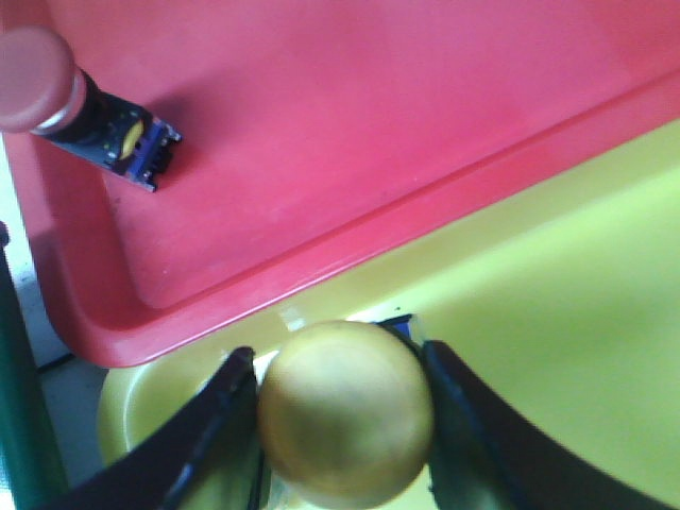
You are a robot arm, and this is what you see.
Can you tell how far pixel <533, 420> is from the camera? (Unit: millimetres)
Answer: 196 mm from the camera.
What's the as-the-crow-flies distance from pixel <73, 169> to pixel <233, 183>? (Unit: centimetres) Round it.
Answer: The distance is about 7 cm.
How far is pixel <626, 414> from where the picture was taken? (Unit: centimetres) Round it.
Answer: Around 19 cm.
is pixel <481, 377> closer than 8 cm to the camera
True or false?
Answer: False
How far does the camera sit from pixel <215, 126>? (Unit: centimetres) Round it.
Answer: 24 cm from the camera.
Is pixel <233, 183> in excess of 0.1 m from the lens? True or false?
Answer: True
